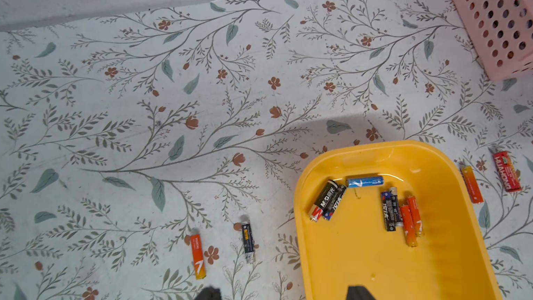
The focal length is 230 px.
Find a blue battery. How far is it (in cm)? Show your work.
Location: (355, 182)
Endpoints: (347, 183), (383, 180)
Size in the image = √((383 - 347)² + (183 - 180)²) = 36 px
Real size ≈ 4.2 cm
Distance from the camera = focal length × real size / size in the image = 230 × 4.2 / 36 = 26.8 cm
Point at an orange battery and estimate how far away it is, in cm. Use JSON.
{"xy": [196, 242], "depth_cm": 24.9}
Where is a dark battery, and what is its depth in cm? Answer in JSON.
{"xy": [249, 243], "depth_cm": 25.1}
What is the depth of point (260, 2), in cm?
33.7
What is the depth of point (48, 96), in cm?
28.8
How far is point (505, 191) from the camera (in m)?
0.283
